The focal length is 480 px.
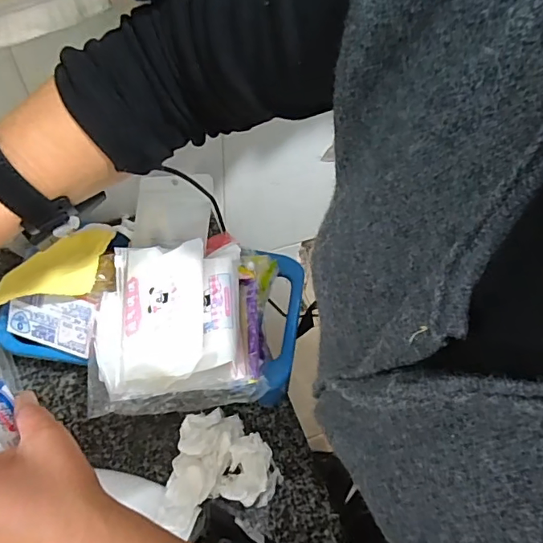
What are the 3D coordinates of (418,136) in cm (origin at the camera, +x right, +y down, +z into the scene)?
(6.4, -5.8, 21.2)

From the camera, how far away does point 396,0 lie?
0.205 meters

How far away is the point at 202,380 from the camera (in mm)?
481

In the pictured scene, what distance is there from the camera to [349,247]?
0.281 meters

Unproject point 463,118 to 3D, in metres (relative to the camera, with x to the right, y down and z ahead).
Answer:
(0.076, -0.061, 0.194)

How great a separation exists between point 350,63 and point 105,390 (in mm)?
381

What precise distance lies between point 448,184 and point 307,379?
3.853ft

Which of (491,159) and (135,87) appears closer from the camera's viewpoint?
(491,159)

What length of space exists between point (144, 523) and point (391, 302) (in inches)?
7.69

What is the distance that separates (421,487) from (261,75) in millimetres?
238

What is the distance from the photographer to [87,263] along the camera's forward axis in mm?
506

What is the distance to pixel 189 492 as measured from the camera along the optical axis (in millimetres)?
460

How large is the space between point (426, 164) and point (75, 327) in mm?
401

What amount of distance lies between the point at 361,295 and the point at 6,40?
28.4 cm

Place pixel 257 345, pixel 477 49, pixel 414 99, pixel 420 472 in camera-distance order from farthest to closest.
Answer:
pixel 257 345 > pixel 420 472 > pixel 414 99 > pixel 477 49

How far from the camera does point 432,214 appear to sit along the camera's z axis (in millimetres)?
218

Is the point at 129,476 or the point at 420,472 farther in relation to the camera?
the point at 129,476

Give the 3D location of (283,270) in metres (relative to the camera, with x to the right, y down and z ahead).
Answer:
(0.015, 0.000, 0.575)

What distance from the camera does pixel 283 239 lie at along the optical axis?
868 millimetres

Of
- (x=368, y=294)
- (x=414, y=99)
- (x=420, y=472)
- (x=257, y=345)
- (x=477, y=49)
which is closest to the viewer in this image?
(x=477, y=49)

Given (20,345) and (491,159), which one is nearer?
(491,159)

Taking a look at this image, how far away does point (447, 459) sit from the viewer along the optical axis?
224mm

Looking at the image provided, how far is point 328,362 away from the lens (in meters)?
0.358
